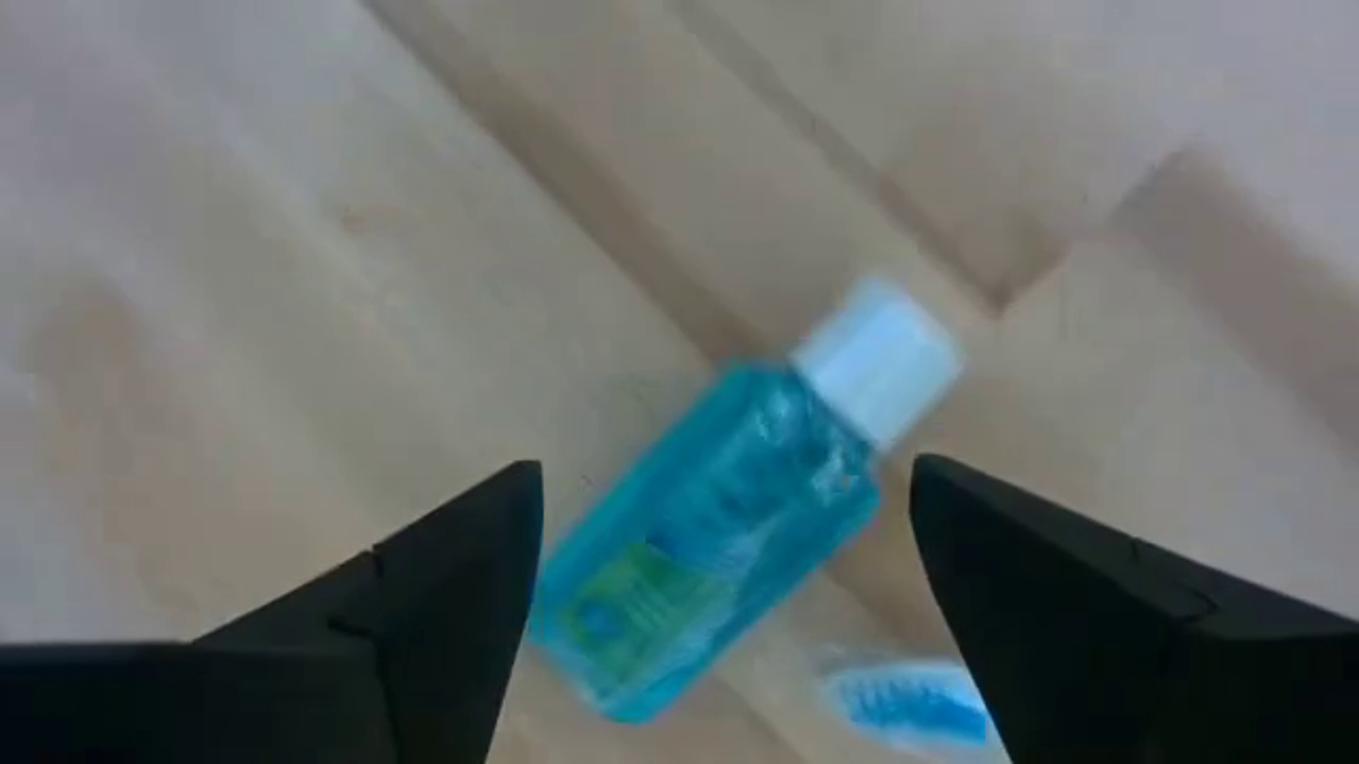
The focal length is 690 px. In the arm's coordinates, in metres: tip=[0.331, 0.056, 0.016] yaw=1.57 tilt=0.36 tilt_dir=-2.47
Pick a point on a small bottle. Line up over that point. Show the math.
Small bottle: at (748, 495)
Spot straight below the gripper: (753, 473)
Error right in the picture ≈ -0.001 m
Error up in the picture ≈ -0.004 m
Picture right, in the arm's axes = (cos(yaw), sin(yaw)) = (cos(1.57), sin(1.57)) = (0.001, 1.000)
Picture up, in the arm's axes = (-sin(yaw), cos(yaw)) = (-1.000, 0.001)
Move = error right × picture right + error up × picture up = -0.001 × (0.001, 1.000) + (-0.004) × (-1.000, 0.001) = (0.004, -0.001) m
New position = tip + move = (0.331, 0.056) + (0.004, -0.001) = (0.335, 0.055) m
Length of the move = √(0.004² + (-0.001)²) = 0.004 m
Lined up before the move (within 0.02 m)? 0.004 < 0.02, so yes
